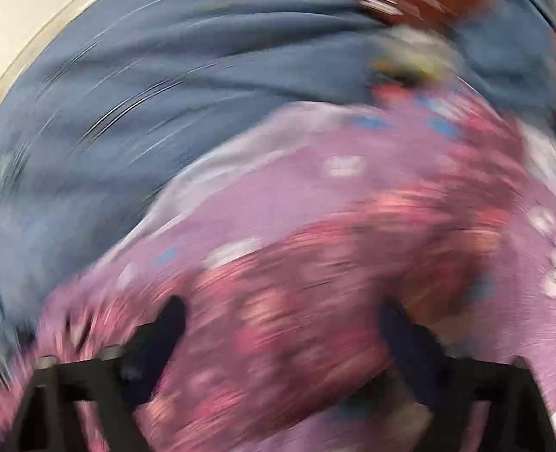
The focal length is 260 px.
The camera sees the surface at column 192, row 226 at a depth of 29 cm.
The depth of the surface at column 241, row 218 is 26 cm.
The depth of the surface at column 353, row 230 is 19 cm.
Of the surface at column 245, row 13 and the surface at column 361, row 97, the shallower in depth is the surface at column 245, row 13.
